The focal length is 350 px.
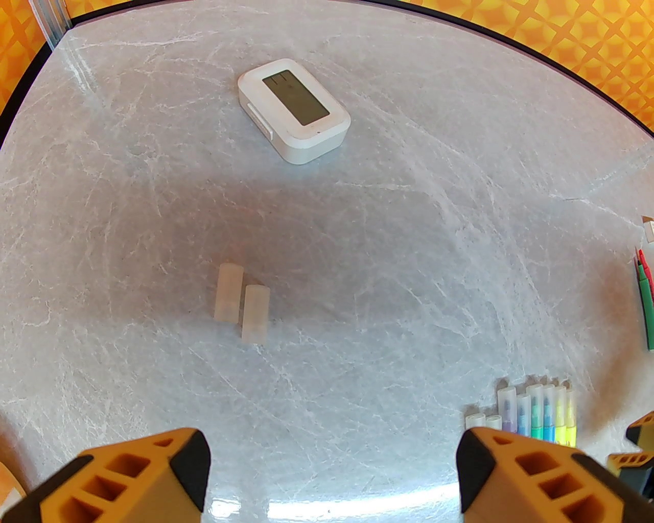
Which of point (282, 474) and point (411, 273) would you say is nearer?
point (282, 474)

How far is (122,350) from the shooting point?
196mm

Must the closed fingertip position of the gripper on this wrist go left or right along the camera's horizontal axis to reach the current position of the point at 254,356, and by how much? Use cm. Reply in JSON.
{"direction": "left", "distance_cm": 3.9}

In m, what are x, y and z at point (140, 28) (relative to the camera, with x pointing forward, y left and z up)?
(0.256, 0.207, 0.277)

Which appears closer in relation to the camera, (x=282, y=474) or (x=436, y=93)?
(x=282, y=474)

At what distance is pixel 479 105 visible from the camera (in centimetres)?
28.7

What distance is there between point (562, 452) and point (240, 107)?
289 millimetres

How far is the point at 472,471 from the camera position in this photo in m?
0.07

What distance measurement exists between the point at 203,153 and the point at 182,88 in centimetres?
7.9

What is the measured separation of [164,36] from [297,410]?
37.2 cm

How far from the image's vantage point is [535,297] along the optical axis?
250 mm

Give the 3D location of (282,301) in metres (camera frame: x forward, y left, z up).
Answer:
(0.220, 0.027, -0.017)

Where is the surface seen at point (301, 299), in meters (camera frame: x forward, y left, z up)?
(0.222, 0.015, -0.016)

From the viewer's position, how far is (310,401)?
0.21 m

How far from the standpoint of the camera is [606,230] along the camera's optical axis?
28.6 cm

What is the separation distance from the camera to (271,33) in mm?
271

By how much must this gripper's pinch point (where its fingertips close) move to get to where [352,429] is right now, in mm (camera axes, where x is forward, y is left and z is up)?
(117, -23, -55)

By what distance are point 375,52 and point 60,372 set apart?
393mm

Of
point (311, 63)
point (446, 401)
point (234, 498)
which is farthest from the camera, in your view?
point (311, 63)

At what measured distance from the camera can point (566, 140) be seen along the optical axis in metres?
0.30

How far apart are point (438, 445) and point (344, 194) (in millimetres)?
193

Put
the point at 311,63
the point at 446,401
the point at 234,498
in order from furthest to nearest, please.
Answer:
the point at 311,63
the point at 446,401
the point at 234,498

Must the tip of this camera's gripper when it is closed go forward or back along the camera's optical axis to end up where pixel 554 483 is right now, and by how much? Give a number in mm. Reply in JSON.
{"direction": "back", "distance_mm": 38}

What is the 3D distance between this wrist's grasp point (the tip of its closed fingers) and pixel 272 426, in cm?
12.5

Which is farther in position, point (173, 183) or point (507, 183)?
point (507, 183)

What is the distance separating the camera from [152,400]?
0.19 metres

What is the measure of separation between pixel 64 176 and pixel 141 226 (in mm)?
102
